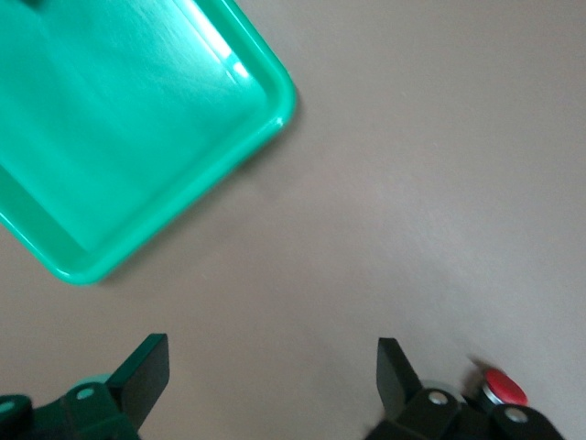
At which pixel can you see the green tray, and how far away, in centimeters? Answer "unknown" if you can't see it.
(265, 127), 26 cm
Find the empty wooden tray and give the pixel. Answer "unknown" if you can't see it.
unknown
